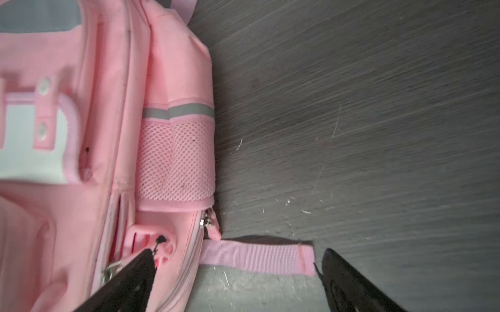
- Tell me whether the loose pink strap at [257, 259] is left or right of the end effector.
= right
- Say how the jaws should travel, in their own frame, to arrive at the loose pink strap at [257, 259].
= 18 millimetres to the right, 79 millimetres down, 52 millimetres forward.
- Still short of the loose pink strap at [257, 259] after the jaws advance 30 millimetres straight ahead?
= Yes.
